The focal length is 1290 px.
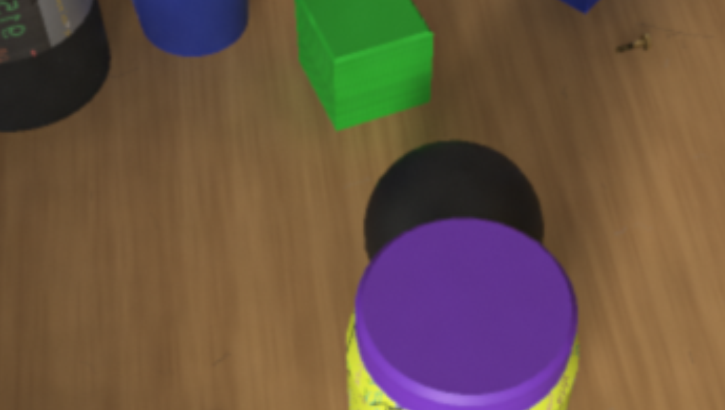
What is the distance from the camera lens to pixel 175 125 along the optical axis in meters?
0.553

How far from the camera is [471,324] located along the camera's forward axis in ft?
1.102

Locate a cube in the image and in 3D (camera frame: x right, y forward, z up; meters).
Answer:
[364, 47], at (0.001, 0.520, 0.062)

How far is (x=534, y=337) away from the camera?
33.3cm

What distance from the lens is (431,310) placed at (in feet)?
1.112

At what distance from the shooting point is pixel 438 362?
0.329 metres

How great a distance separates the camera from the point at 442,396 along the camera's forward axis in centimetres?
32.4

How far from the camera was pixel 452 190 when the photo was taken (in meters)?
0.447
